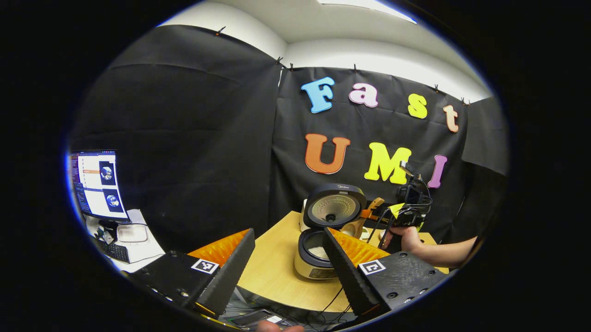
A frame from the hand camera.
- What depth would a depth sensor at the camera report for the point at 306,85 (inches)? Leave out the unit.
= 38.8
- What's the z-distance of the rice cooker @ 315,258 from the camera (inches)? Leave out the unit.
= 14.6
- Compute the depth of the point at 378,194 in camera coordinates. (in inches) Leave out the unit.
= 34.7
- I'd like the distance from the camera to the point at 202,210. (in inches) Leave out the unit.
= 26.7
- Give me the depth of the point at 245,101. (in inches) Leave out the unit.
= 31.0
- Kindly provide the distance between the point at 245,101 and the rice cooker @ 315,258. (in inches) Leave out the unit.
= 37.6
